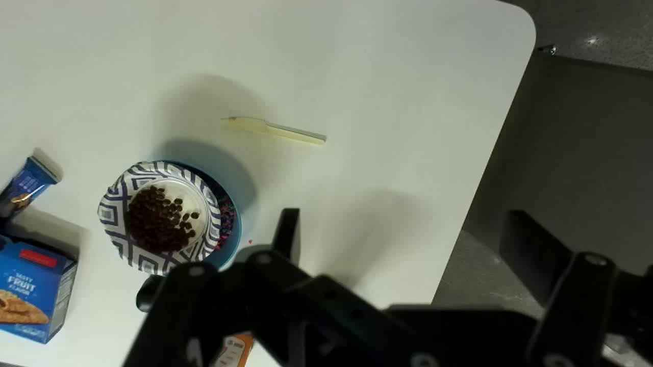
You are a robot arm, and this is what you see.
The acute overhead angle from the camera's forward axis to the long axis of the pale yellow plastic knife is 84 degrees.
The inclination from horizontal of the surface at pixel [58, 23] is 0 degrees.
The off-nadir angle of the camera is 19 degrees.
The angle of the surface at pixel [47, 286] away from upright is 83 degrees.
